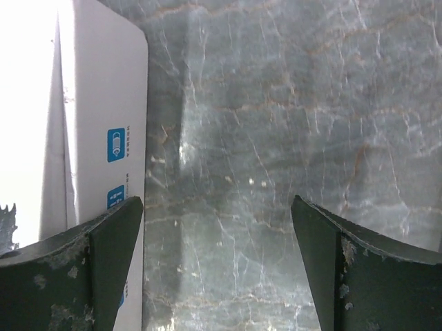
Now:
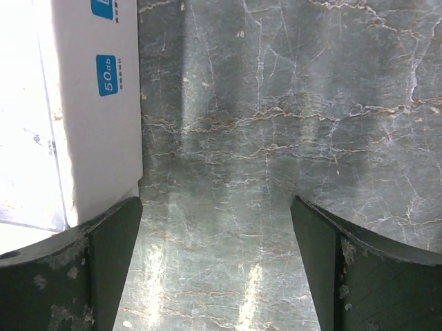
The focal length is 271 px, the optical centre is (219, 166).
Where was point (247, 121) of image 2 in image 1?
[228, 303]
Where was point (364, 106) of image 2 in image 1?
hidden
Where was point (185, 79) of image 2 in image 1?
[179, 270]
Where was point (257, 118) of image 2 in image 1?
[235, 301]
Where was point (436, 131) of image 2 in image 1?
hidden
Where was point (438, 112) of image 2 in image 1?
hidden
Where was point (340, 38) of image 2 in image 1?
[294, 252]
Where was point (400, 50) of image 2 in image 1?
hidden
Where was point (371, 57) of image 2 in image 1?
hidden
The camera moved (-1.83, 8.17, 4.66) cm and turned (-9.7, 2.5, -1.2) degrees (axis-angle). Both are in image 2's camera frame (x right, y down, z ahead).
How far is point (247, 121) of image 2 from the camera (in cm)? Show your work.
Match in image 1: (228, 303)
Lens distortion: small
Without the rotation = (228, 303) rotated by (9.7, -2.5, 1.2) degrees = (214, 249)
Shift in y = 249 - 121 = 128 px
Pixels from centre = 249 - 166 = 83 px
Depth = (focal length * move down - pixels from centre * move ahead) / shift = (271 * 8.17 - 83 * 4.66) / 128 = (2214.07 - 386.78) / 128 = 1827.29 / 128 = 14.3 cm
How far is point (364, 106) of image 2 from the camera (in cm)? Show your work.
Match in image 1: hidden, so can't triangulate
Estimated depth ~ 12.9 cm
